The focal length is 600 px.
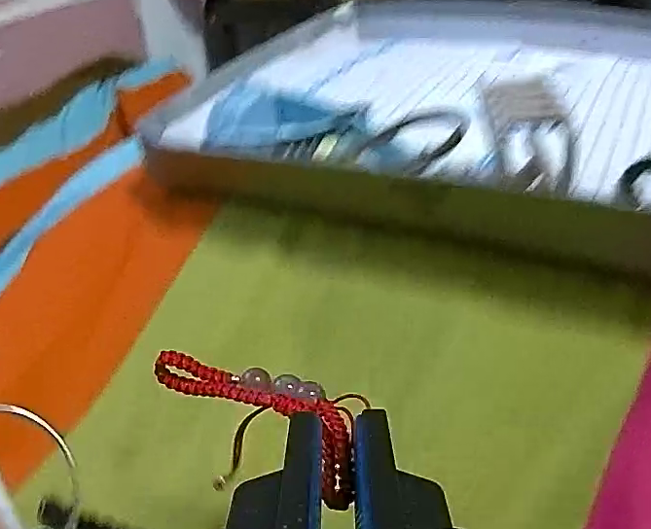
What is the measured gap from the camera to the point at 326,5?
43.14 inches

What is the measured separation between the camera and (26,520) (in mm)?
216

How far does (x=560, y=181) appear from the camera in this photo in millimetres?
200

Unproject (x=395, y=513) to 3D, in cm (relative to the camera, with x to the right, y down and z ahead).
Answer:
(1.0, 3.7, 8.2)

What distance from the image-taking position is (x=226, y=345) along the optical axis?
0.850ft

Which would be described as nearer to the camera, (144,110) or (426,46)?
(426,46)

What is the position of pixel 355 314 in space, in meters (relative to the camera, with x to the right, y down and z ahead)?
(0.012, 0.021, 0.245)

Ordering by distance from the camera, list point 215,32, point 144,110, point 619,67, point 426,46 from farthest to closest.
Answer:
1. point 215,32
2. point 144,110
3. point 426,46
4. point 619,67

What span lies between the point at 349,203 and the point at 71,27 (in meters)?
1.033

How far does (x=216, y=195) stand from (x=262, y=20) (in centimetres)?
101.2

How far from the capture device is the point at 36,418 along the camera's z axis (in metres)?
0.254

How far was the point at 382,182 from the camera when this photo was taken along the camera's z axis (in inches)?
9.16

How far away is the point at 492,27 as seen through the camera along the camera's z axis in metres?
0.410

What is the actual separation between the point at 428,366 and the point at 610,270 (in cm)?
7.8

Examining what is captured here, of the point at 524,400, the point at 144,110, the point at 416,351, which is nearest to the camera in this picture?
the point at 524,400

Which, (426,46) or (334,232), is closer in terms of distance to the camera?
(334,232)

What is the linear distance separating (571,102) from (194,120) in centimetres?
22.3

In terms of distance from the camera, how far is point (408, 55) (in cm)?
41.3

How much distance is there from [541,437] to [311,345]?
100 mm

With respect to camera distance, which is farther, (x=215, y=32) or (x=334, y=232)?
(x=215, y=32)

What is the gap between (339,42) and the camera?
458mm

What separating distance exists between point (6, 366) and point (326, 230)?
0.185m

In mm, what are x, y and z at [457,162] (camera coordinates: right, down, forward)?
(55, -42, 241)
